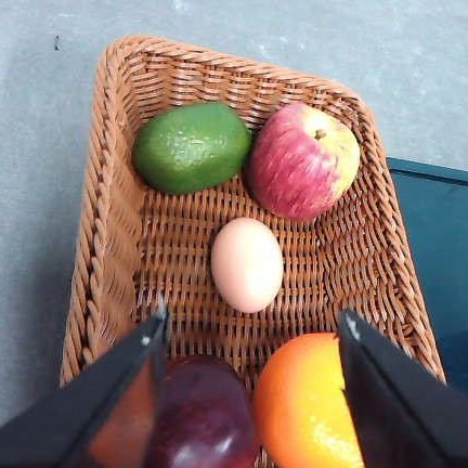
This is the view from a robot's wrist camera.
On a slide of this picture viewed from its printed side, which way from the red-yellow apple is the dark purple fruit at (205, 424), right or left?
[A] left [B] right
A
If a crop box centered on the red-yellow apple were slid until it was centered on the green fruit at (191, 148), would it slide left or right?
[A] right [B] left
B
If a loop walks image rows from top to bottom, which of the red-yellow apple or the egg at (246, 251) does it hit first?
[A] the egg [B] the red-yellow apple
B
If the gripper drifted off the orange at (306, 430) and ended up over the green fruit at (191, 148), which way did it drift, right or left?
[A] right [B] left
B
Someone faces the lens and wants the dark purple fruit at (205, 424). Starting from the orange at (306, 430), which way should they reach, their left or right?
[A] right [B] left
A
